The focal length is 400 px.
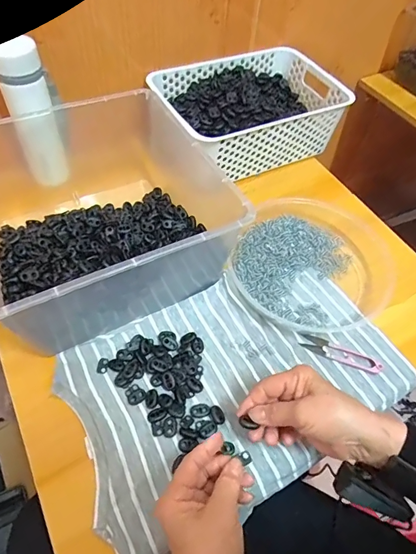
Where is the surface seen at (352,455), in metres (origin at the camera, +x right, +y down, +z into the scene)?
(0.135, 0.166, 0.369)

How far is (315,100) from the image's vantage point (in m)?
0.754

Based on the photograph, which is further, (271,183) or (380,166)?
(380,166)

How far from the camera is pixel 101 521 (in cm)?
37.9

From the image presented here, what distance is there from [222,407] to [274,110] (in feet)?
1.730

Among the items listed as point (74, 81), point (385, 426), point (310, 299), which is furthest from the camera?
point (74, 81)

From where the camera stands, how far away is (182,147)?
59.8 cm

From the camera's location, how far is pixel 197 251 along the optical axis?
0.574m

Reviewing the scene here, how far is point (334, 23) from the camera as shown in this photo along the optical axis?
911 mm

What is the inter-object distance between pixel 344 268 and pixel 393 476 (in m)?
0.305

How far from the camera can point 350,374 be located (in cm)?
49.2

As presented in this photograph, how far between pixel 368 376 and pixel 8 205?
58.4 cm

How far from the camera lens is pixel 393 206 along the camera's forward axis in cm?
120.5

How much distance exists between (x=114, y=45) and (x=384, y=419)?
0.643 meters

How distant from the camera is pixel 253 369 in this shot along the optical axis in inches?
19.15

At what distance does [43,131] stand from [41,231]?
171 millimetres

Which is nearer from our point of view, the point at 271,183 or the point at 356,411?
the point at 356,411

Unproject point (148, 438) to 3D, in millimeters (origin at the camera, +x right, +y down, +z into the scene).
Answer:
(-65, 176, 430)

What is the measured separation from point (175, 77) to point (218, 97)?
0.280 ft

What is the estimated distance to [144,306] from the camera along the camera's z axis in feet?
1.711

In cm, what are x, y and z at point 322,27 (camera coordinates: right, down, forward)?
(26.6, -58.3, 92.5)

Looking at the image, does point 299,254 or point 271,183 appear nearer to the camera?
point 299,254

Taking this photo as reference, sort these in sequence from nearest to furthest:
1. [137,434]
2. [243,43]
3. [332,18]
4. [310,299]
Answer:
[137,434], [310,299], [243,43], [332,18]
